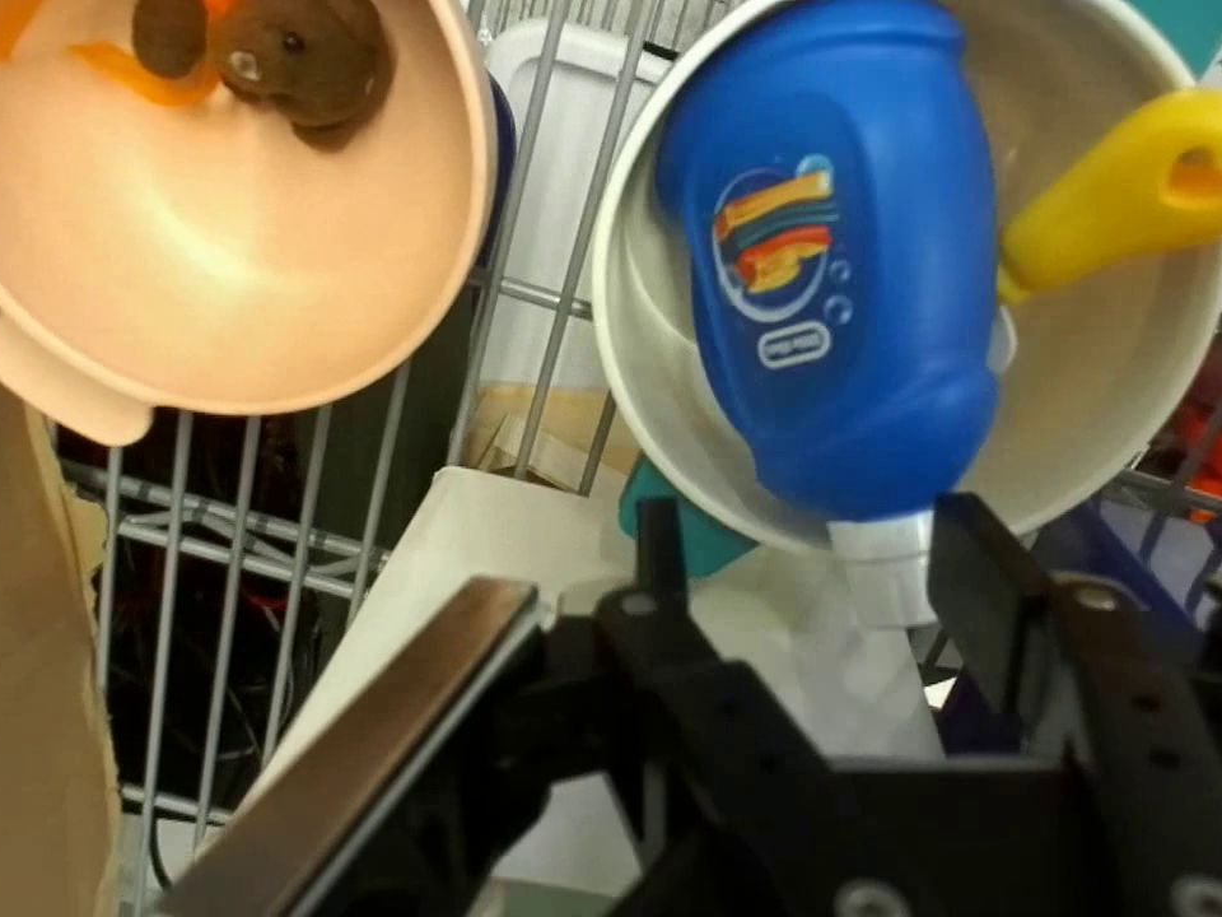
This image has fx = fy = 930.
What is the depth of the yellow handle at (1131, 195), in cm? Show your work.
Real size ~ 2.3 cm
Opposite edges: (1111, 132), (1149, 252)
Size in the image = sqrt((1149 - 1111)**2 + (252 - 132)**2) = 126 px
Distance from the camera = focal length * real size / size in the image = 930 * 2.3 / 126 = 17.0 cm
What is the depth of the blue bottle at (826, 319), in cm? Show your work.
Real size ~ 6.2 cm
Opposite edges: (699, 349), (994, 282)
Size in the image = sqrt((994 - 699)**2 + (349 - 282)**2) = 303 px
Distance from the camera = focal length * real size / size in the image = 930 * 6.2 / 303 = 19.0 cm
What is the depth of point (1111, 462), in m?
0.198
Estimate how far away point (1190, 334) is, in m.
0.188
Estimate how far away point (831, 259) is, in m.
0.179
